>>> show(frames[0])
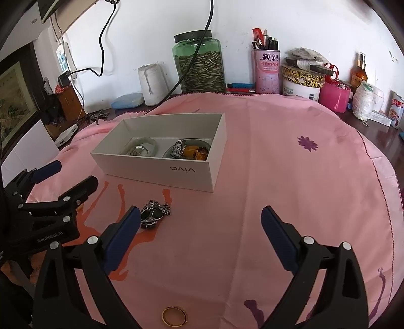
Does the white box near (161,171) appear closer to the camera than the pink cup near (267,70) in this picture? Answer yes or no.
yes
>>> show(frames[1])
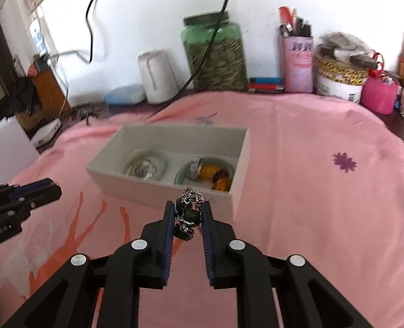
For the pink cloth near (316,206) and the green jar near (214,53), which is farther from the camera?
the green jar
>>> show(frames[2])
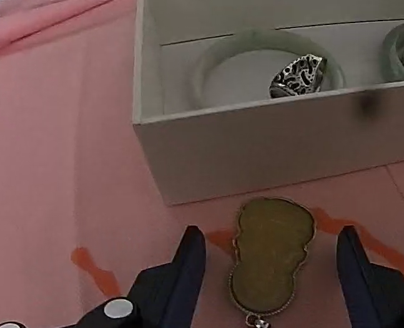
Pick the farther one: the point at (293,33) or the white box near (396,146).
the point at (293,33)
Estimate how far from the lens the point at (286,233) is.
5.1 in
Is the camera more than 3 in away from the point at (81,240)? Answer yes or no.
yes
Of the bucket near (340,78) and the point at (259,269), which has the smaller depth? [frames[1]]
the point at (259,269)
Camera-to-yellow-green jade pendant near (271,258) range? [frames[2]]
4.9 in
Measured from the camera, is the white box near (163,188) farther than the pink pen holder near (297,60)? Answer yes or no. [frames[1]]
no
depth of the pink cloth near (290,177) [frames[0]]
6.2 in
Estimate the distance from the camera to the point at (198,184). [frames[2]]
5.2 in
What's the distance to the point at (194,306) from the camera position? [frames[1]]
5.1 in
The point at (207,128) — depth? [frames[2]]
4.3 in
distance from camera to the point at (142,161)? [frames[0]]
6.3 in
